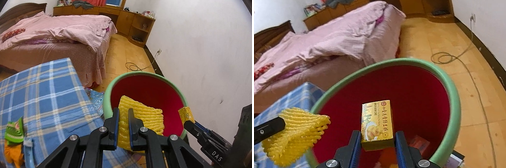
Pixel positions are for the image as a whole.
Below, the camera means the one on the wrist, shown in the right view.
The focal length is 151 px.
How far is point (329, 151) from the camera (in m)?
0.253
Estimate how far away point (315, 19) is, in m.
2.991
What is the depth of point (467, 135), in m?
0.691
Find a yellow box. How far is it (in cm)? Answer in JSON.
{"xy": [376, 122], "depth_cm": 12.4}
